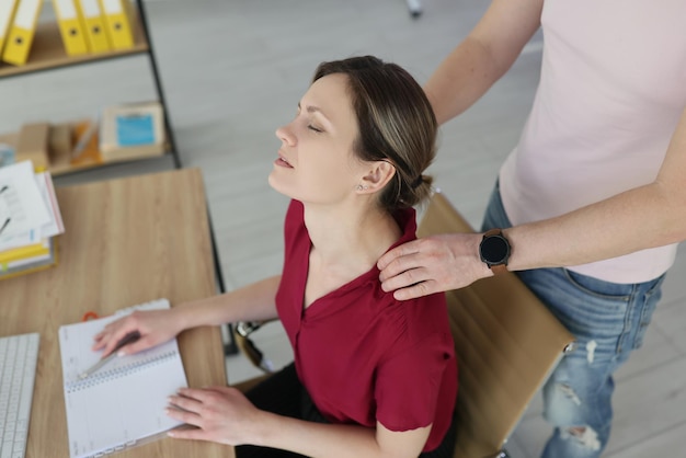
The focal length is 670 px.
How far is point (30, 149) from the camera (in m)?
3.029
